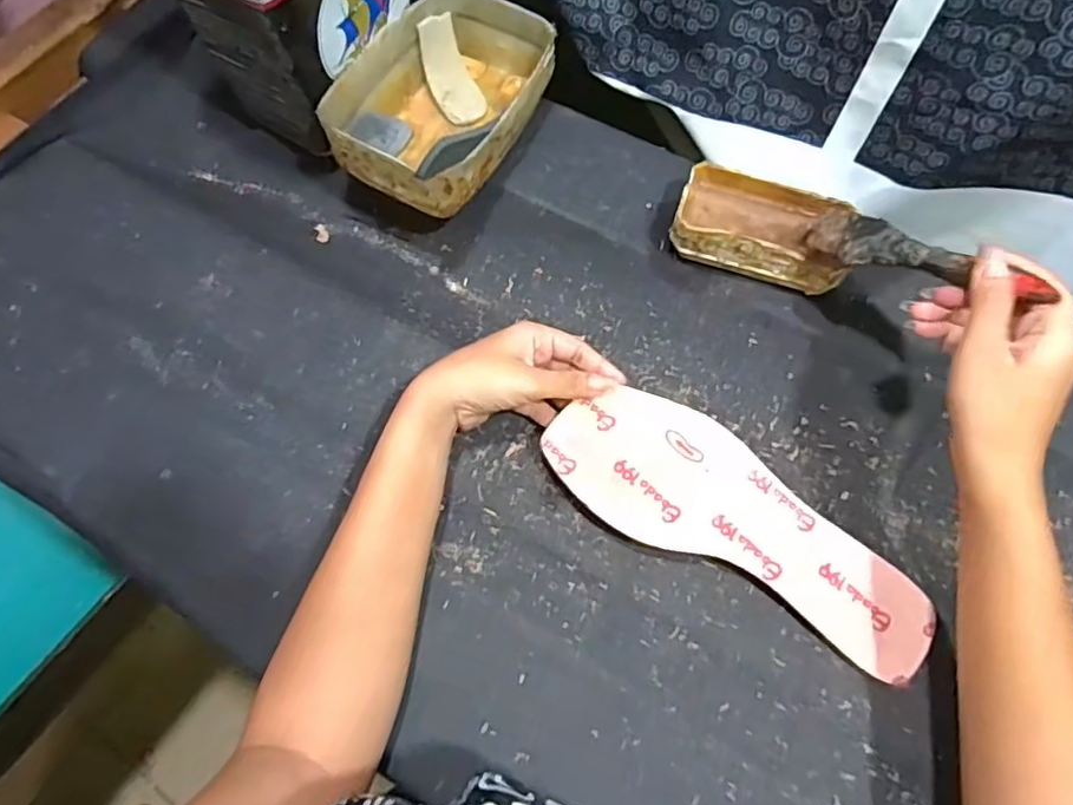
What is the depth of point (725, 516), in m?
0.41
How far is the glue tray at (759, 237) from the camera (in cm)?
50.3
